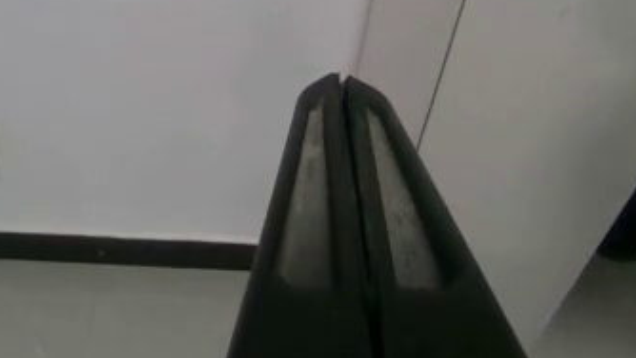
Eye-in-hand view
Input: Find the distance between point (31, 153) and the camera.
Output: 88.5 cm
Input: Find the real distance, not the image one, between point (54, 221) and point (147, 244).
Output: 15.3 cm
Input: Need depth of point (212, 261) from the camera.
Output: 107.2 cm
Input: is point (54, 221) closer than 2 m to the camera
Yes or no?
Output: yes
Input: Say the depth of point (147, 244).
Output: 103.2 cm
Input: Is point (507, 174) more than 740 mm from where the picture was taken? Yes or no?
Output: no
